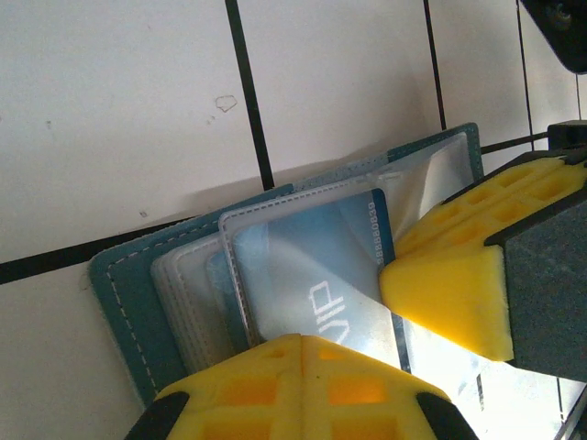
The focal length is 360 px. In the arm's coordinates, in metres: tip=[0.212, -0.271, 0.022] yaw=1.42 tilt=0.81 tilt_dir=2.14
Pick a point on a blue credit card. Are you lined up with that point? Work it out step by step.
Blue credit card: pixel (316, 276)
Spot straight below the gripper: (265, 341)
Error right in the picture ~ 0.008 m
Error up in the picture ~ 0.019 m
Picture right, in the arm's axes = (cos(yaw), sin(yaw)) = (cos(1.42), sin(1.42)) = (0.150, 0.989)
Picture up, in the arm's axes = (-sin(yaw), cos(yaw)) = (-0.989, 0.150)
Move = error right * picture right + error up * picture up = 0.008 * (0.150, 0.989) + 0.019 * (-0.989, 0.150) = (-0.018, 0.011) m
Target = tip + move = (0.212, -0.271) + (-0.018, 0.011) = (0.194, -0.260) m
Length of the move = sqrt((-0.018)**2 + 0.011**2) = 0.021 m
Lined up (within 0.02 m)? 0.021 >= 0.02, so no
